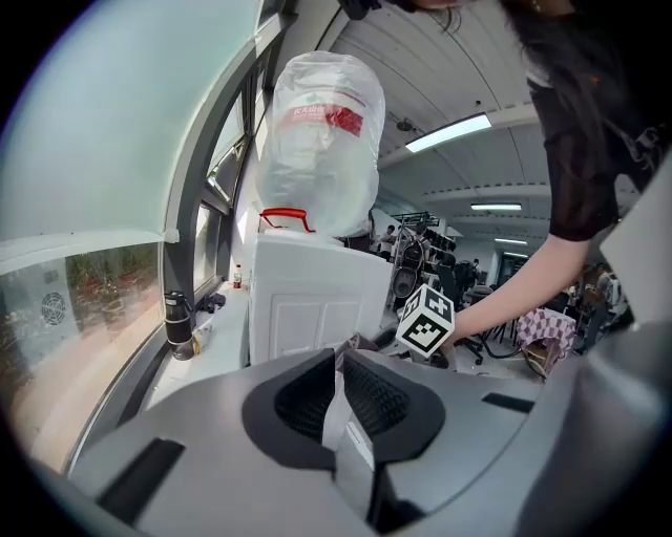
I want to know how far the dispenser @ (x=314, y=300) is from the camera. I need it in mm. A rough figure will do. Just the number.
252
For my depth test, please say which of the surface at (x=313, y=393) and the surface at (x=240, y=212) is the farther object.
surface at (x=240, y=212)
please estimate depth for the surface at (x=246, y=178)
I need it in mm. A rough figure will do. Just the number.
1270
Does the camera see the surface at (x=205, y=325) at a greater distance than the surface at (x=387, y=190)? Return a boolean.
false
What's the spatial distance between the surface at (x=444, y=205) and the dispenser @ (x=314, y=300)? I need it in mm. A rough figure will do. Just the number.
4895
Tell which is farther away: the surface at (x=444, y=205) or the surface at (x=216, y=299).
surface at (x=444, y=205)
